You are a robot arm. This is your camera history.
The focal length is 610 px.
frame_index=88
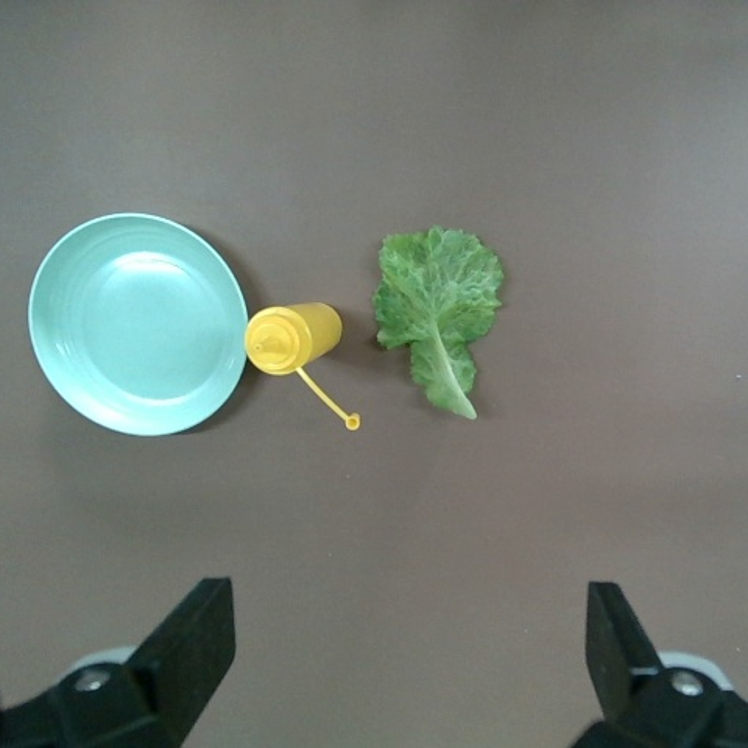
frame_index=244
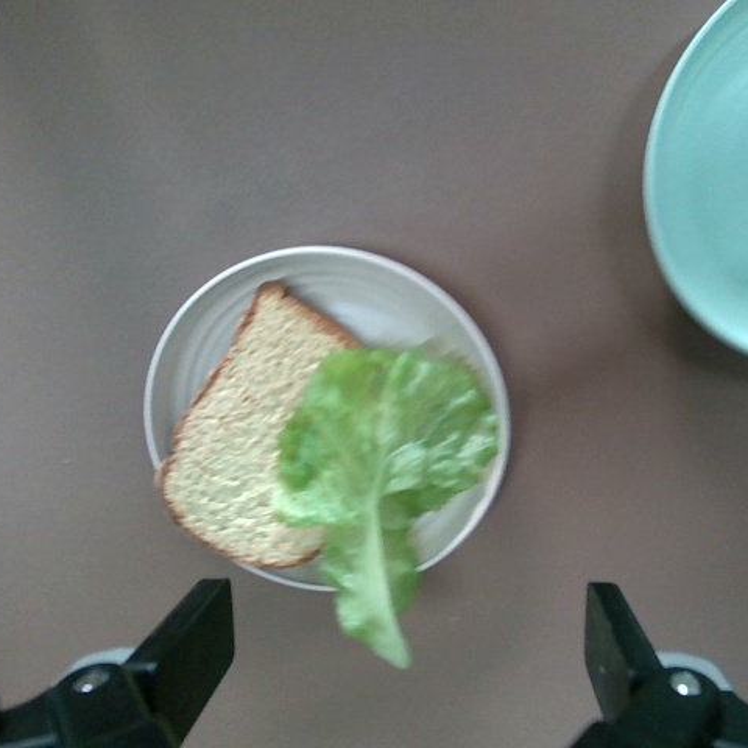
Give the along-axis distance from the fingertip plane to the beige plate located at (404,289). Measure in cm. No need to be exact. 16cm
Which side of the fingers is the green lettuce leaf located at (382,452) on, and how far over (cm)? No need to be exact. left: 3cm
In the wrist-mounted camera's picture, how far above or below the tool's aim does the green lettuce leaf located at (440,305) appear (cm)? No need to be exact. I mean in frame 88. up: 8cm
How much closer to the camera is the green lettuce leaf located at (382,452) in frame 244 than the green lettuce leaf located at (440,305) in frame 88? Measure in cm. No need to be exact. 22cm
